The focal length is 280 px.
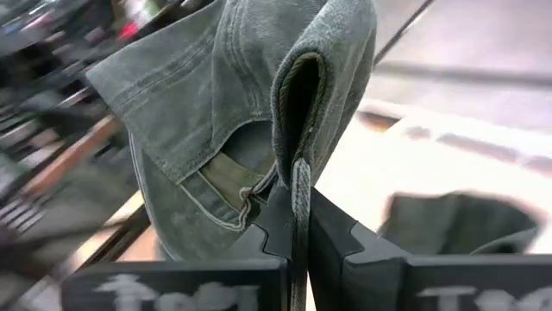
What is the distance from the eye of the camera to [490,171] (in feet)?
1.386

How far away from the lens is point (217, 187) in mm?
167

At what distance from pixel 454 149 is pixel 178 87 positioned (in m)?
0.474

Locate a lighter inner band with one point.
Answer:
(226, 187)

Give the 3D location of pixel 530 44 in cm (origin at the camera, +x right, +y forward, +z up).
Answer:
(154.4, 167.8, 66.9)

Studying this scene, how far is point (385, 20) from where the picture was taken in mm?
2634

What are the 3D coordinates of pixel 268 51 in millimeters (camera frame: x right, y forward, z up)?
(-3, 150, 55)

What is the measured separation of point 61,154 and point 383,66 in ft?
7.475

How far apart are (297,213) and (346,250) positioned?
0.024m

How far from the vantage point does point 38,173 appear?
1.591 meters

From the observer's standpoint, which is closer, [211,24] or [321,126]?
[321,126]

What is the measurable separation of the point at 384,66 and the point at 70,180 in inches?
90.80

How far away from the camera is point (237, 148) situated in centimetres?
16.9

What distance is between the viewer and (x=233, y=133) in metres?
0.169

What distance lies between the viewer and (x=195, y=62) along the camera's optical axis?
17.2 cm

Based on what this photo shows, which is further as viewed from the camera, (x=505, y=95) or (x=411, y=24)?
(x=411, y=24)

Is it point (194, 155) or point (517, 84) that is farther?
point (517, 84)

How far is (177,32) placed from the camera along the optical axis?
0.173m
